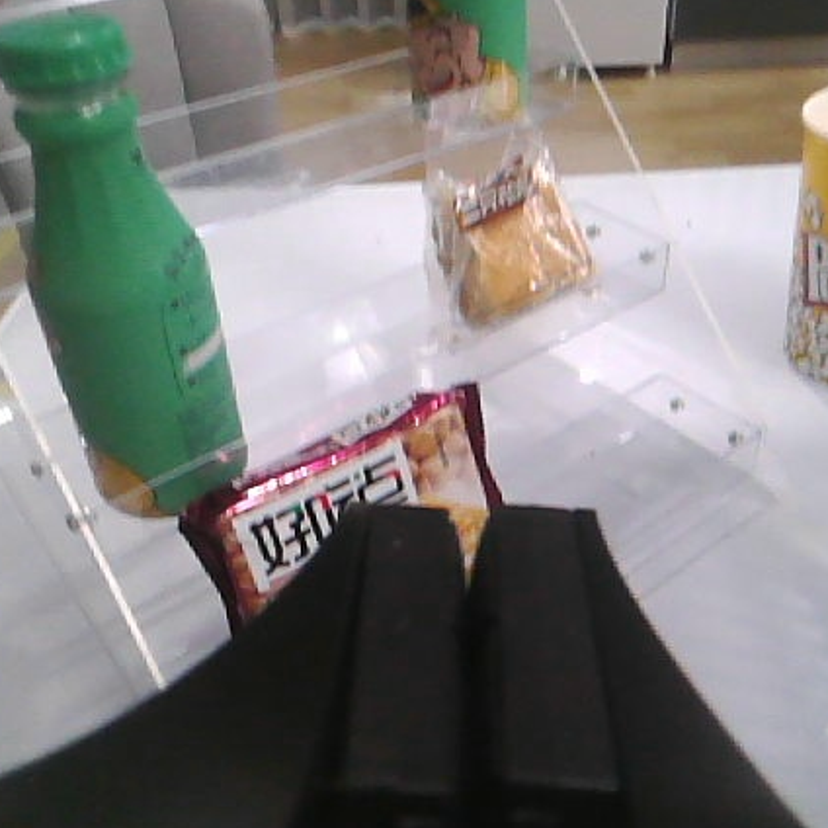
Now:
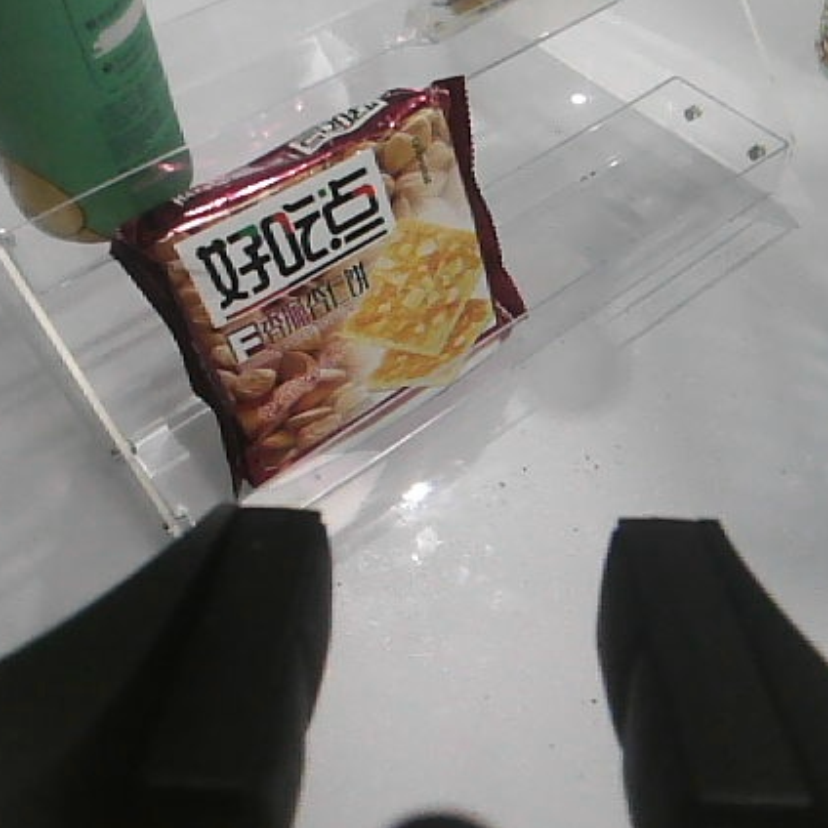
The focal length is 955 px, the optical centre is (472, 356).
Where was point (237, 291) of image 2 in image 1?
[280, 560]
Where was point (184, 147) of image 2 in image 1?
[243, 440]
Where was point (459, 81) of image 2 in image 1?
[474, 386]
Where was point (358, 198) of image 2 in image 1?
[387, 480]
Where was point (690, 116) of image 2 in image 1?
[675, 407]
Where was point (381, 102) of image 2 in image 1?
[409, 403]
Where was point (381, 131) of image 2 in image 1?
[408, 426]
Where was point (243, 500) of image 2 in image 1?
hidden
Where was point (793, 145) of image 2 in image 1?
[766, 432]
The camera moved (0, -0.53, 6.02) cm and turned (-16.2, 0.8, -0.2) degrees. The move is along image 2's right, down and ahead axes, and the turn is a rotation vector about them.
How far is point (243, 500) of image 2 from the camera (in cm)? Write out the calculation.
Match in image 1: hidden, so can't triangulate
Depth ≈ 39.0 cm
